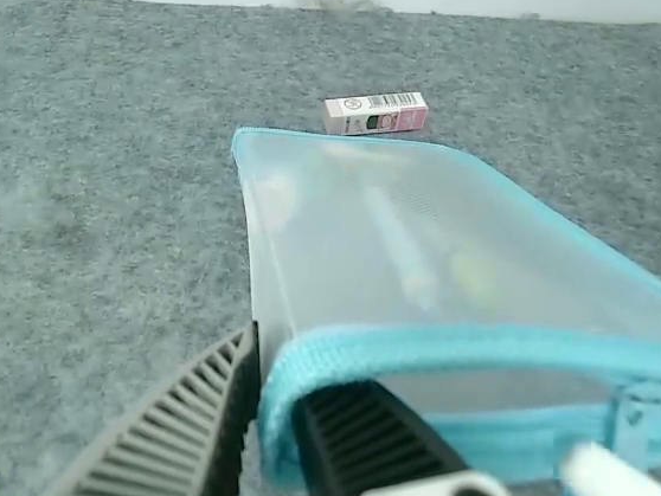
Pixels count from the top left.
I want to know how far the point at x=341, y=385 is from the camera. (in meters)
0.108 m

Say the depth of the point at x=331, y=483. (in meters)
0.084 m

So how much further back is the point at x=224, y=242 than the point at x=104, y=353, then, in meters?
0.042 m

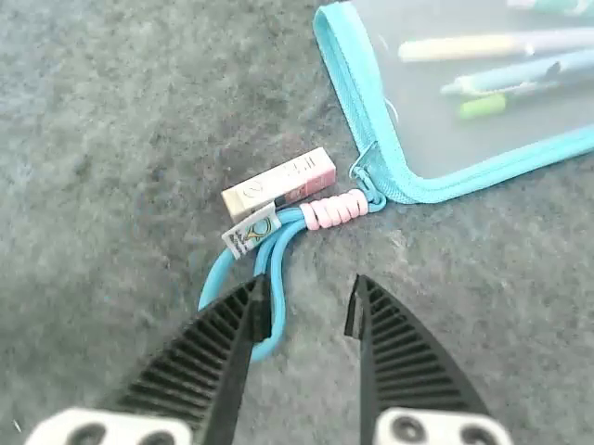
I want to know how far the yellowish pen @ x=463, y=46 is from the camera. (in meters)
0.253 m

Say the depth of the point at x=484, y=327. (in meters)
0.219 m

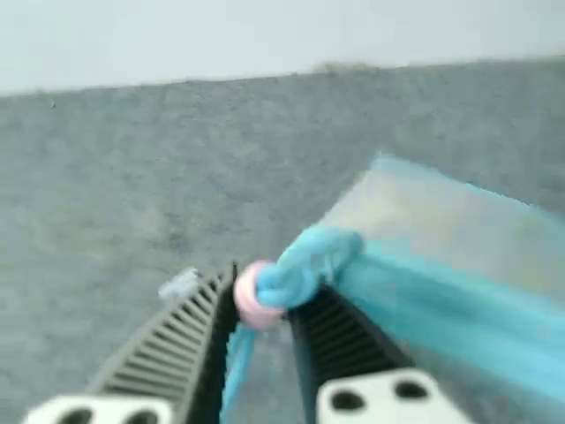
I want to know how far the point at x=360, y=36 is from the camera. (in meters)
0.381 m

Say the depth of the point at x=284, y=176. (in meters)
0.304 m

